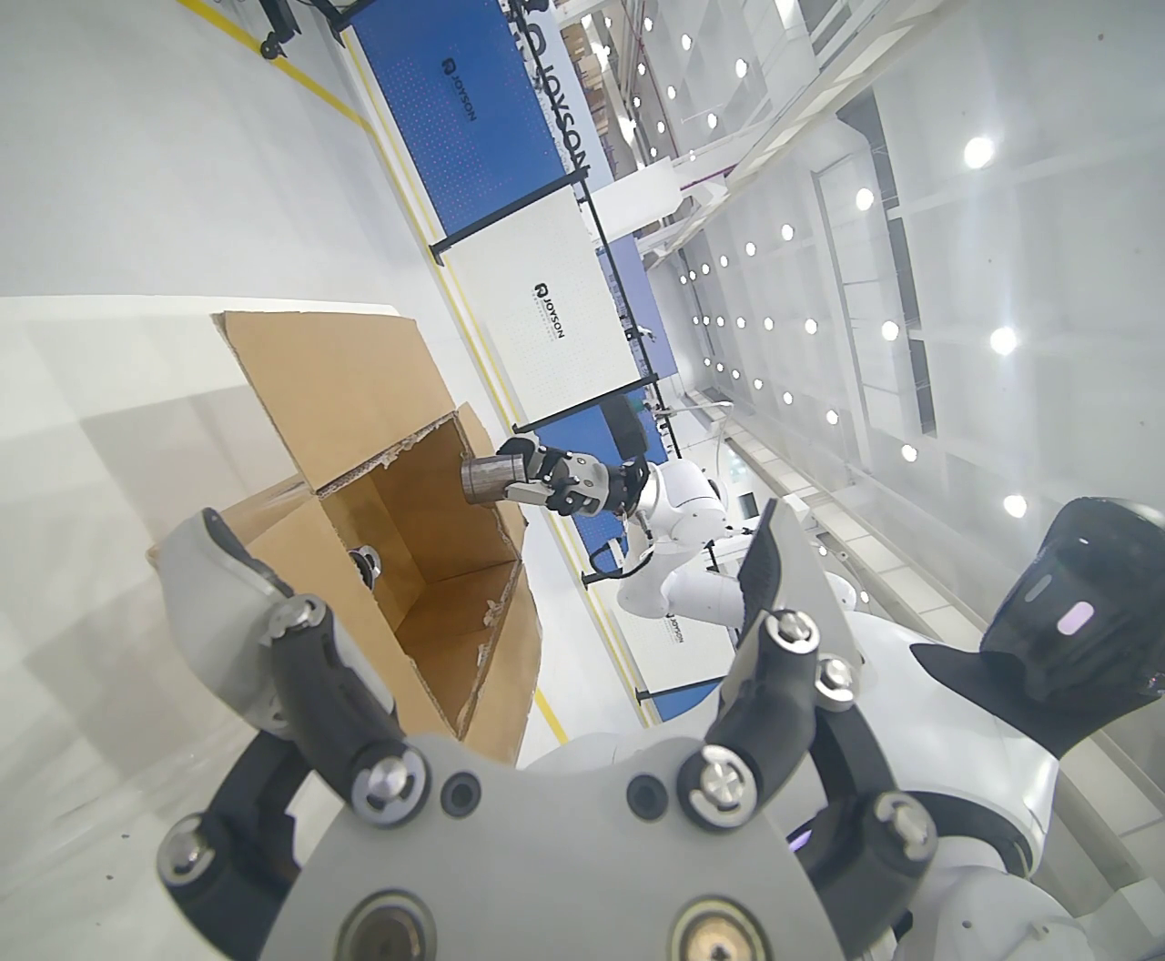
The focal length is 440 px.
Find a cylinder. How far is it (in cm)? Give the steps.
Position in the image: (487, 479)
Opposite edges: (461, 483), (525, 475)
Span in the image = sqrt((525 - 461)**2 + (483 - 475)**2) = 64 px
Real span ~ 7.3 cm
Depth = focal length * real span / span in the image = 440 * 7.3 / 64 = 50.2 cm
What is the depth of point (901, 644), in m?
0.484
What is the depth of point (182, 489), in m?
0.354
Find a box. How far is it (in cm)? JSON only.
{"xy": [358, 401], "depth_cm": 35.3}
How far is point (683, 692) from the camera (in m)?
3.842
